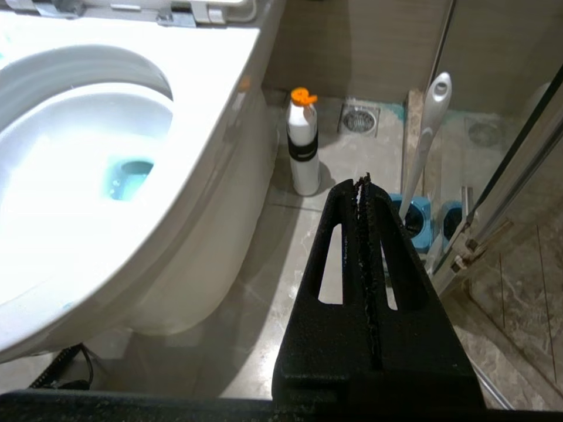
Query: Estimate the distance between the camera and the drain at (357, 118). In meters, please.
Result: ~0.969 meters.
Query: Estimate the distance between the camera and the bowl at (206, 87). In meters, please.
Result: ~0.480 meters.
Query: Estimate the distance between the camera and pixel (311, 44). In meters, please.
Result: ~0.891 meters.
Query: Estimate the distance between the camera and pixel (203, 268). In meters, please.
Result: ~0.647 meters.
